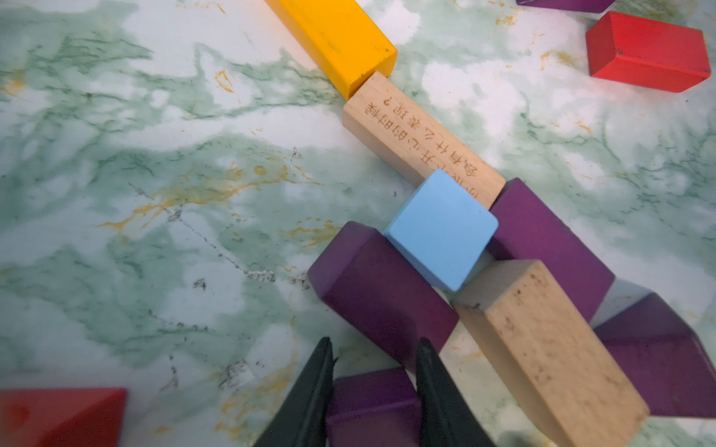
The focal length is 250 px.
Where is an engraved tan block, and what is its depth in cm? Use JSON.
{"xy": [418, 139], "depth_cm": 11.0}
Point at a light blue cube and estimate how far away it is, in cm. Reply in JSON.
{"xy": [441, 228], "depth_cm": 8.8}
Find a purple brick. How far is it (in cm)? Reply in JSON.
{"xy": [371, 403], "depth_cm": 8.0}
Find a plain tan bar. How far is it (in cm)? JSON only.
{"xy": [549, 348], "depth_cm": 8.7}
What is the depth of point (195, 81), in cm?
11.7
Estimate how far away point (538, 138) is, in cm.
13.7
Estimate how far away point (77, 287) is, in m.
0.10
